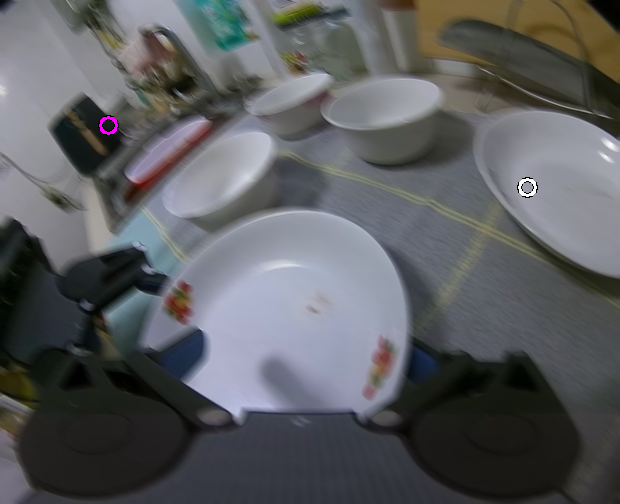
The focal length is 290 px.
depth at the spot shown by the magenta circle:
83.5 centimeters
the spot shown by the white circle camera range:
16.4 centimeters
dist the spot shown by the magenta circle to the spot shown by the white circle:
123.4 centimeters
